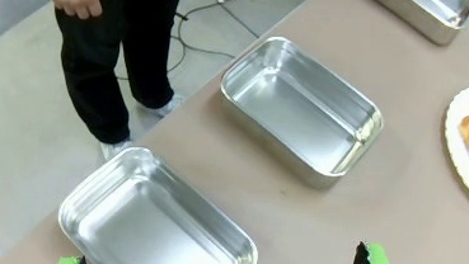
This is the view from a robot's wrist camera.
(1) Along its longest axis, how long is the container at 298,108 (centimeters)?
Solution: 19.0
